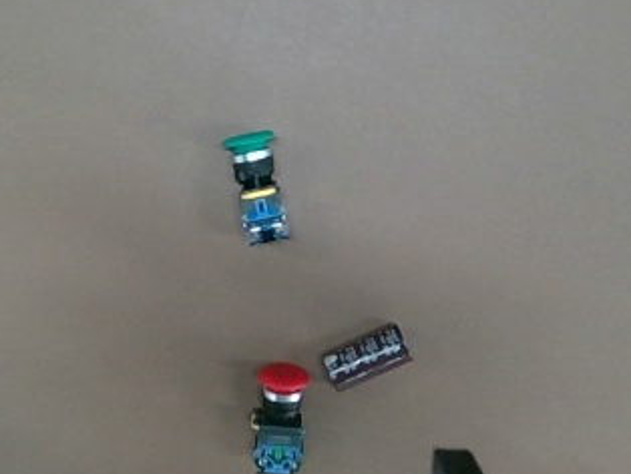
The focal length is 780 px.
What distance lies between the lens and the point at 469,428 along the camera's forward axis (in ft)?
2.022

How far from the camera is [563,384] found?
61.2cm

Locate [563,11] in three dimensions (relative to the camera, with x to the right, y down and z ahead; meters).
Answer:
(0.178, -0.163, 0.563)

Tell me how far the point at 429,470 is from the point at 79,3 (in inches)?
17.45

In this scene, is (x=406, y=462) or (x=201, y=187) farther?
(x=406, y=462)

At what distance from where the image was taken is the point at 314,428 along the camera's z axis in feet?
2.009

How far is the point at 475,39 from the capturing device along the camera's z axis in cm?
56.4

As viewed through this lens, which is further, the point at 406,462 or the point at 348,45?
the point at 406,462

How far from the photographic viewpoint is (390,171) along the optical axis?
57.9cm

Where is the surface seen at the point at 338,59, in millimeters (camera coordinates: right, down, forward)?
(16, -130, 563)

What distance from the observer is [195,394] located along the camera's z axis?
0.605m

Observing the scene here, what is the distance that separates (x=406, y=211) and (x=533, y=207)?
9.4 centimetres

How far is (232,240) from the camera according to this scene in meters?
0.584

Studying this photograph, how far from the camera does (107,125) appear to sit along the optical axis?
56.7 cm

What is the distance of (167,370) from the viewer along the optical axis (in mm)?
601

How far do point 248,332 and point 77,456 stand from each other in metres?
0.169

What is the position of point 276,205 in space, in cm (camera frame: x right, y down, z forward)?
(-2.8, -2.2, 54.9)

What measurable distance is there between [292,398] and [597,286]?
0.243m

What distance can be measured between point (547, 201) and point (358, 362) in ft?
0.601

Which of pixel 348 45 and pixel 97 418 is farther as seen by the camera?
pixel 97 418

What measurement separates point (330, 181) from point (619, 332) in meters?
0.247
